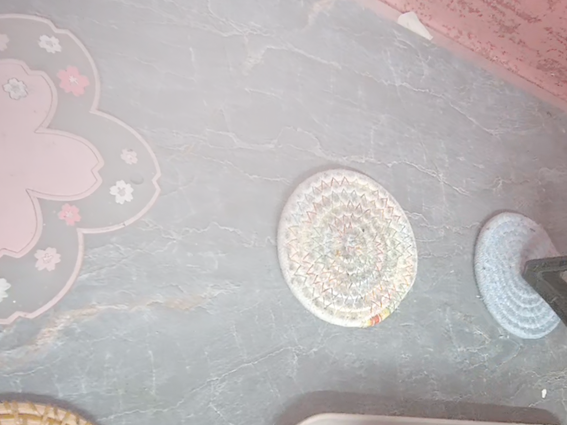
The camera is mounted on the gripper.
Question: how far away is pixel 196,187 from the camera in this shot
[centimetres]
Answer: around 28.8 centimeters

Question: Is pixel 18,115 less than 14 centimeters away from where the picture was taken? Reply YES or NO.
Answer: NO

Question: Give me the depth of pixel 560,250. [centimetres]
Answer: around 37.7 centimeters

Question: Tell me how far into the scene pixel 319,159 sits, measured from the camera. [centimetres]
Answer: around 32.4 centimeters

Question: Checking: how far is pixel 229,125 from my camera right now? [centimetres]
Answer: around 30.9 centimeters

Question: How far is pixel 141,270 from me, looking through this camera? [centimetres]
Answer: around 26.2 centimeters

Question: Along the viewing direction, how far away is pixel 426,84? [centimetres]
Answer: around 38.1 centimeters

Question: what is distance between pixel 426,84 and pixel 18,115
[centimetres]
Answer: around 28.7 centimeters

